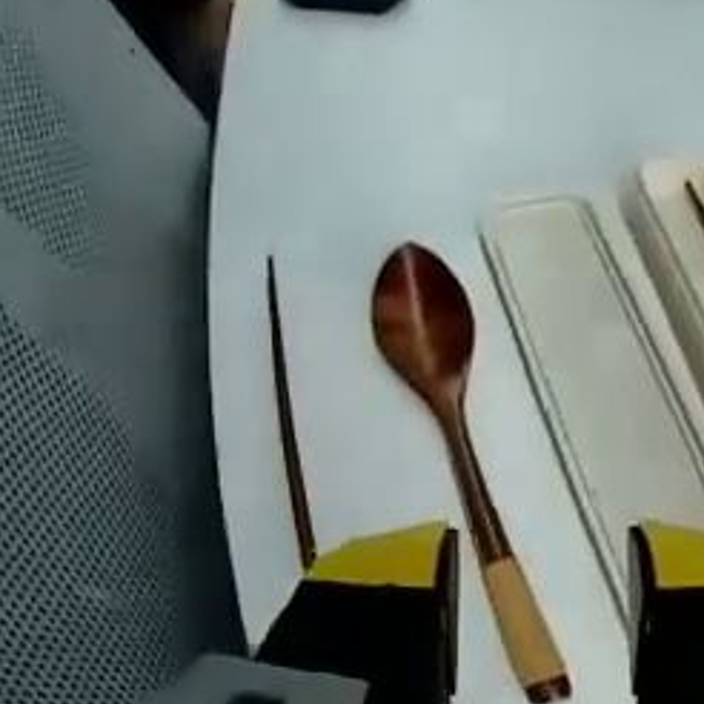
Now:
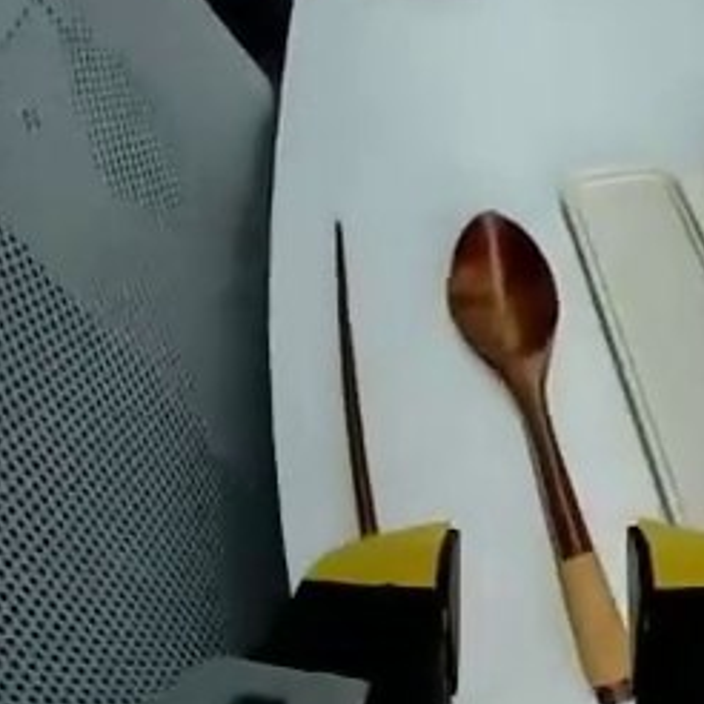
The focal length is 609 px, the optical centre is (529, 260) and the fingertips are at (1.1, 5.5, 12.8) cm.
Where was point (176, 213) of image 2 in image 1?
[114, 245]
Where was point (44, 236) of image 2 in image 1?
out of view
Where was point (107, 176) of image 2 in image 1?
[48, 210]
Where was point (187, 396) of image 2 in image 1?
[128, 421]
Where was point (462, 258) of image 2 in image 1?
[383, 288]
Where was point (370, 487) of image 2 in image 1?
[307, 504]
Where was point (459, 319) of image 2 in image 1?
[383, 344]
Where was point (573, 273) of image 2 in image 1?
[489, 298]
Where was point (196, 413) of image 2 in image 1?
[136, 437]
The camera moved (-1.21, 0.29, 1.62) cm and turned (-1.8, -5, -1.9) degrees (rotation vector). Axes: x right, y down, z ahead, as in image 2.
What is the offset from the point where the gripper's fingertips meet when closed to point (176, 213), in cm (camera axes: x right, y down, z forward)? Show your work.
In image 1: (114, 245)
Lens distortion: too large to triangulate
Depth by eye ≈ 20.5 cm
Right of the camera ≈ -13.6 cm
Down from the camera ≈ -1.8 cm
From the fingertips = (right, down, depth) - fingertips = (-13.6, -1.8, 20.5) - (1.1, 5.5, 12.8) = (-14.7, -7.3, 7.7) cm
Between the fingers? no
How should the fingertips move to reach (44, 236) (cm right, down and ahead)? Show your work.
In image 1: out of view, so can't triangulate
Depth by eye ≈ 13.7 cm
Right of the camera ≈ -14.3 cm
Down from the camera ≈ -0.7 cm
From the fingertips = (right, down, depth) - fingertips = (-14.3, -0.7, 13.7) - (1.1, 5.5, 12.8) = (-15.4, -6.2, 0.9) cm
Between the fingers? no
